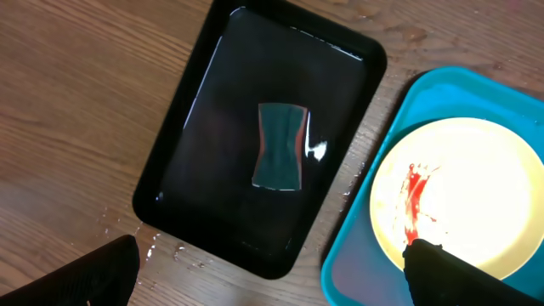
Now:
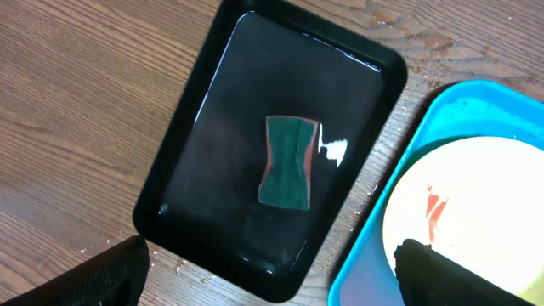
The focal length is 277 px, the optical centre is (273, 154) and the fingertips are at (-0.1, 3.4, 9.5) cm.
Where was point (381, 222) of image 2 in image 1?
[367, 202]
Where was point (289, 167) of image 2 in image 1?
[281, 151]
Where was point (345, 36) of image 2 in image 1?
[331, 29]
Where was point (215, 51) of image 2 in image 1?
[209, 44]
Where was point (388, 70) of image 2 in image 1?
[369, 59]
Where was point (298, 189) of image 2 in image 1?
[290, 171]
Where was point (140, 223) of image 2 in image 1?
[139, 210]
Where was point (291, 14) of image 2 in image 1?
[280, 8]
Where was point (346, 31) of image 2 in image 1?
[332, 24]
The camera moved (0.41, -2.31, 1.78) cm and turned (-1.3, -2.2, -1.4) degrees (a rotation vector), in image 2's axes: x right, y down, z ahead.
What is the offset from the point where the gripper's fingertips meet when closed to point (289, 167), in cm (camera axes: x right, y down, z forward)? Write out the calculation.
Same point in image 1: (281, 151)
Lens distortion: small
Corrected for the turn = (281, 151) rotated by (1.3, 2.2, 1.4) degrees = (292, 145)
Shift in y = 145 − 167 = -22 px
Pixels from centre = 145 − 154 = -9 px
Depth = (focal length × move down − pixels from centre × move ahead) / shift = (277 × (-2.31) − (-9) × 1.78) / (-22) = (-639.87 − (-16.02)) / (-22) = -623.85 / (-22) = 28.4 cm
Right of the camera = (x − centre x) × depth / focal length = (289 − 273) × 28.4 / 277 = 1.6 cm
Down from the camera = (y − centre y) × depth / focal length = (167 − 154) × 28.4 / 277 = 1.3 cm
Offset = (right, down, depth) − fingertips = (1.6, 1.3, 28.4) − (-0.1, 3.4, 9.5) = (1.7, -2.1, 18.9) cm
Between the fingers? no
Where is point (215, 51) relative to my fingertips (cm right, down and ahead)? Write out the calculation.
Same point in image 1: (209, 44)
Lens distortion: small
Corrected for the turn = (209, 44) rotated by (1.3, 2.2, 1.4) degrees = (222, 36)
Shift in y = 36 − 51 = -15 px
Pixels from centre = 36 − 154 = -118 px
Depth = (focal length × move down − pixels from centre × move ahead) / shift = (277 × (-2.31) − (-118) × 1.78) / (-15) = (-639.87 − (-210.04)) / (-15) = -429.83 / (-15) = 28.7 cm
Right of the camera = (x − centre x) × depth / focal length = (215 − 273) × 28.7 / 277 = -6.0 cm
Down from the camera = (y − centre y) × depth / focal length = (51 − 154) × 28.7 / 277 = -10.7 cm
Offset = (right, down, depth) − fingertips = (-6.0, -10.7, 28.7) − (-0.1, 3.4, 9.5) = (-5.9, -14.1, 19.2) cm
Between the fingers? no
